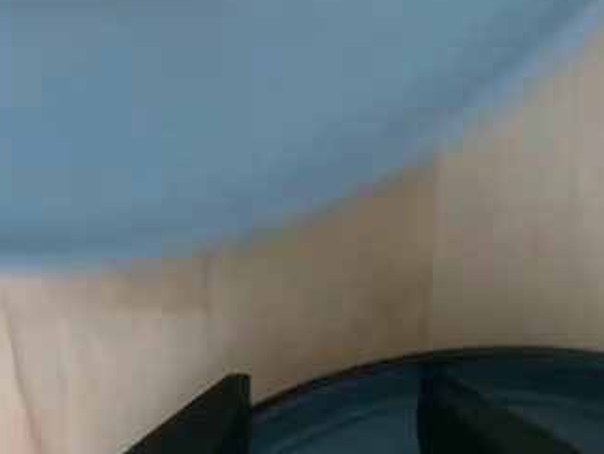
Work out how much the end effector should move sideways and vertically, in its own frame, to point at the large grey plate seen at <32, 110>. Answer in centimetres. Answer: 5.4 cm to the left, 5.1 cm up.
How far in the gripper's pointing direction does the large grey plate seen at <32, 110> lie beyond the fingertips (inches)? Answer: ~0.5 in.
